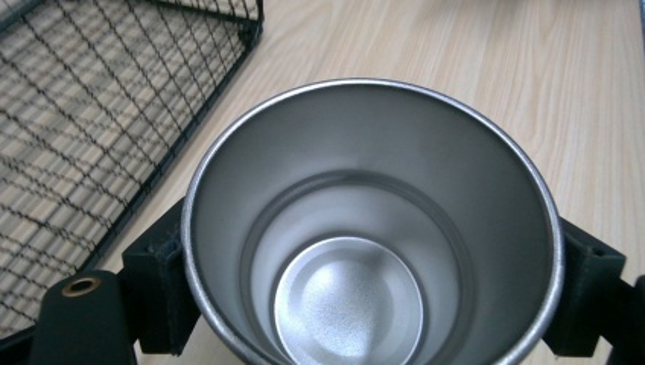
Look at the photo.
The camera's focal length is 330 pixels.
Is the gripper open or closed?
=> The gripper is open, with its two black fingers spread wide apart.
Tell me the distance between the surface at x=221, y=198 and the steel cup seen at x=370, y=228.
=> Roughly 5.4 cm.
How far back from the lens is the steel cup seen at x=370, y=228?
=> Roughly 11.1 cm.
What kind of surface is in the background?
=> A light wood-grain surface
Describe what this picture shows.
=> A shiny metal cup, seen from above, sits between two black gripper fingers on a light wood-grain surface, with a black wire mesh basket at the left.
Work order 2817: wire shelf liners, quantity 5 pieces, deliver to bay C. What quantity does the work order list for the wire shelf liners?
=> 5 pieces
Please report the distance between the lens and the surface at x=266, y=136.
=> Roughly 8.2 cm.
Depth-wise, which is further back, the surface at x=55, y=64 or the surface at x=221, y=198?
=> The surface at x=55, y=64.
